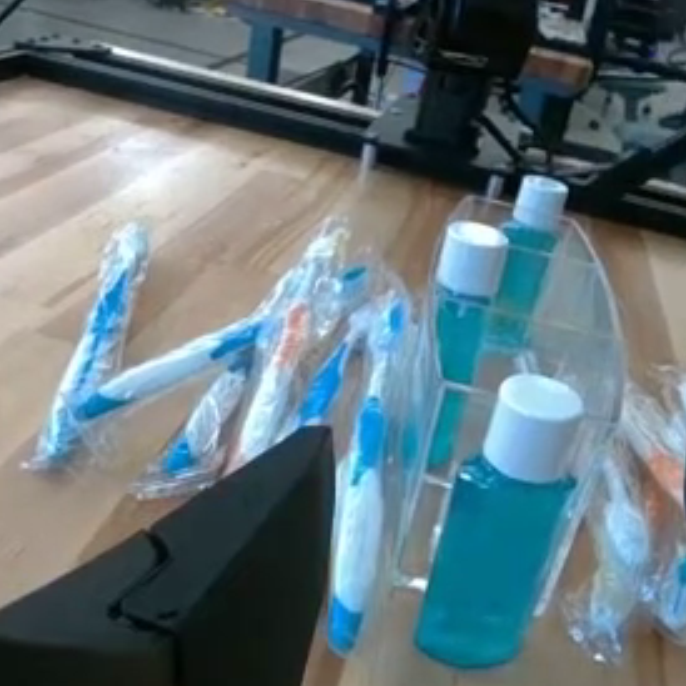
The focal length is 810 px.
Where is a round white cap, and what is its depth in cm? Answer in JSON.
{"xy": [524, 441], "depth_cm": 21.7}
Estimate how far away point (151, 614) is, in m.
0.061
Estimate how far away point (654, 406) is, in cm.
39.3
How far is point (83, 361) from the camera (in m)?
0.326
